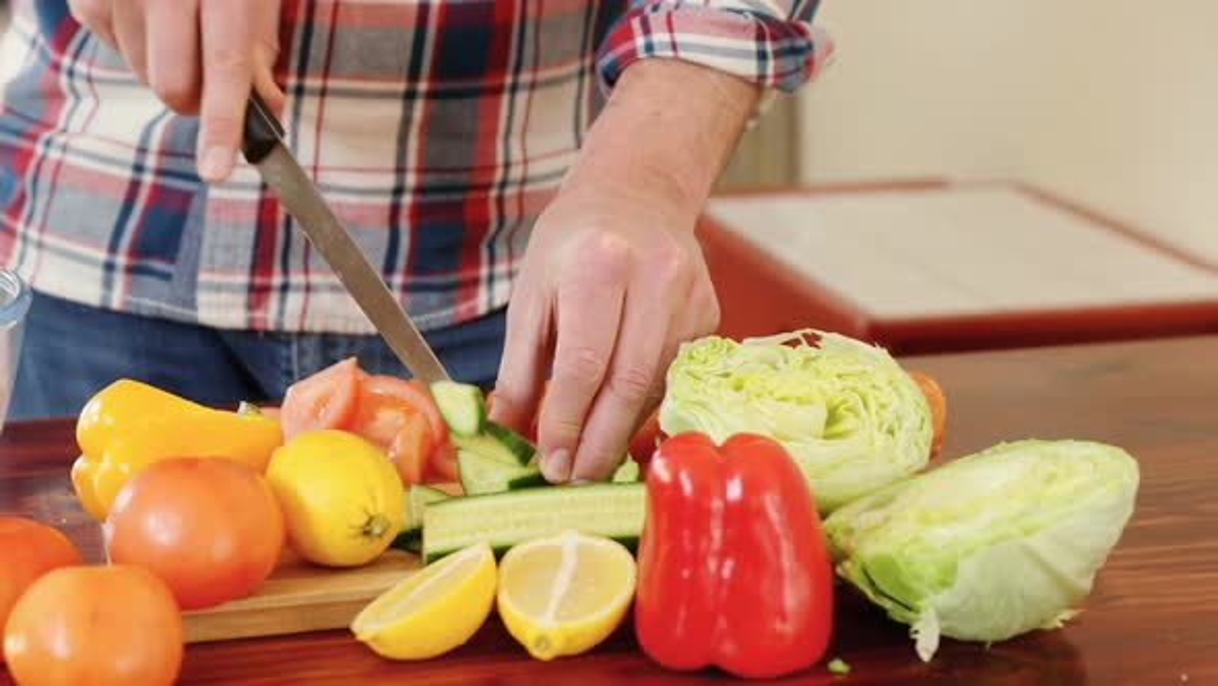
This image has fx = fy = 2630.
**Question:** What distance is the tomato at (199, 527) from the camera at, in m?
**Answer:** 1.131 m.

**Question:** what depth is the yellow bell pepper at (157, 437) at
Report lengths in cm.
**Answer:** It's about 122.4 cm away.

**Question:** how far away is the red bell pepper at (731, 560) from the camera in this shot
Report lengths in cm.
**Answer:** 112.1 cm from the camera.

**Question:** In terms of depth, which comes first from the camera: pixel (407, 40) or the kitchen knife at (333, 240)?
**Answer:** The kitchen knife at (333, 240) is closest.

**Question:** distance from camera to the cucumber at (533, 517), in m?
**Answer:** The cucumber at (533, 517) sits about 1.201 m away.

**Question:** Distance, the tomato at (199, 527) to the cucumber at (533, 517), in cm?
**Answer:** Straight line: 15.8 cm.

